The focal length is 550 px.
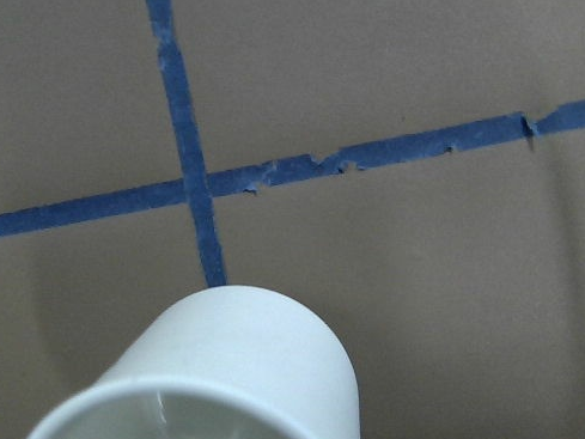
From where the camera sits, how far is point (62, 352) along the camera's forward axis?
0.771 feet

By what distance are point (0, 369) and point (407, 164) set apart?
0.636 feet

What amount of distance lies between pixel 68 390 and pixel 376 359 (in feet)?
0.43

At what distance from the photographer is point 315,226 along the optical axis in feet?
0.71

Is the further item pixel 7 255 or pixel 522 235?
pixel 7 255

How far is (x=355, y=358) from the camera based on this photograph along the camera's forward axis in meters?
0.22

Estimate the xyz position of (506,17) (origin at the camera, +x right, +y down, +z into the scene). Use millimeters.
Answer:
(77, -73, 201)

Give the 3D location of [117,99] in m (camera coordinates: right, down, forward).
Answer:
(-0.071, -0.048, 0.220)

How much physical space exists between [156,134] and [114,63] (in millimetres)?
33

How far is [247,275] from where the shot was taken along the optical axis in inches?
8.74

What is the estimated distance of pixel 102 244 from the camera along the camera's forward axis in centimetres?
22.7

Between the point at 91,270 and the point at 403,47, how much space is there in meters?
0.15

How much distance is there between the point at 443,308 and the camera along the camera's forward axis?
8.44 inches

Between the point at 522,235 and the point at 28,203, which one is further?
the point at 28,203

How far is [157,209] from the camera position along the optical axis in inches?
8.79

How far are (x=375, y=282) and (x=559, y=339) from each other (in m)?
0.07

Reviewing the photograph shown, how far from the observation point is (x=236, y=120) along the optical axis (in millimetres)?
216

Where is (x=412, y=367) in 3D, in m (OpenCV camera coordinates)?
(0.046, 0.058, 0.218)

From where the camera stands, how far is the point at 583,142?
20.2cm

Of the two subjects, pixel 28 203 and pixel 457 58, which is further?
pixel 28 203

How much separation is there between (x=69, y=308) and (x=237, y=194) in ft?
0.29
